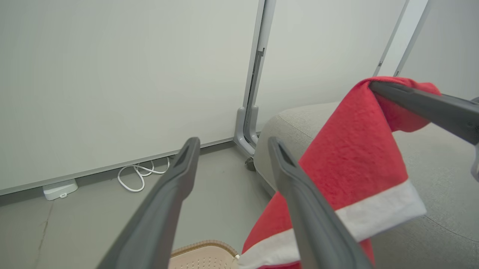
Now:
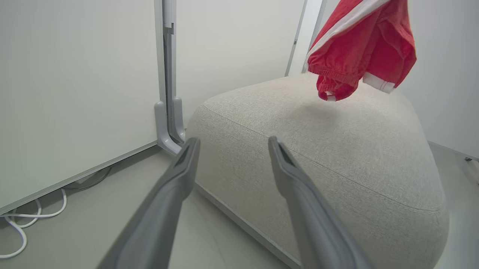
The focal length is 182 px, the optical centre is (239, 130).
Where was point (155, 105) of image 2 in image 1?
[238, 110]
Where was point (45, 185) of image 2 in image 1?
[161, 151]
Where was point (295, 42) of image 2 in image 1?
[379, 64]
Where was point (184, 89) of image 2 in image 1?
[262, 100]
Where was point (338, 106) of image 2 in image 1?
[407, 135]
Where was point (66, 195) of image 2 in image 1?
[169, 162]
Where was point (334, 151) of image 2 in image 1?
hidden
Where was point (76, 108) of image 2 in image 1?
[190, 104]
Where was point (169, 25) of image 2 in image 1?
[261, 49]
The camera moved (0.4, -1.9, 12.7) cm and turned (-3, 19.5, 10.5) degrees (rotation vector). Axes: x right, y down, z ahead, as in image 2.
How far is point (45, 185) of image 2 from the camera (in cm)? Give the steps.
In image 1: (161, 151)
Lens distortion: too large to triangulate
Depth ≈ 45.9 cm
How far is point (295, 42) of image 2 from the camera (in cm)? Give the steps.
In image 1: (379, 64)
Lens distortion: small
Without the rotation = (379, 64) rotated by (3, -19.5, -10.5) degrees = (288, 49)
Disparity in x = 288 − 295 = -7 px, too small to triangulate
Depth ≈ 133.7 cm
